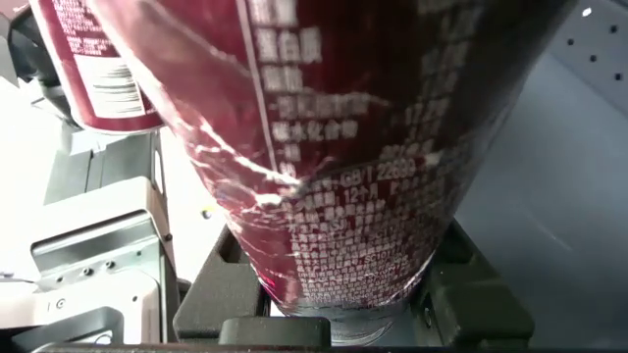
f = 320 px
how much further is the surface at 497,210 than the surface at 144,112 from the cam
Options: 7.2 centimeters | 1.2 centimeters | 2.2 centimeters | 3.9 centimeters
3.9 centimeters
Need depth of the surface at 591,110 from the camera.
Options: 25.2 centimeters | 35.4 centimeters | 49.9 centimeters
25.2 centimeters
How far off is the surface at 153,240 from whoever took this picture?
Options: 9.0 centimeters | 18.5 centimeters | 38.0 centimeters | 4.4 centimeters
38.0 centimeters
Between the surface at 28,201 and the surface at 46,313, which is at greater depth?
Options: the surface at 28,201 | the surface at 46,313
the surface at 28,201
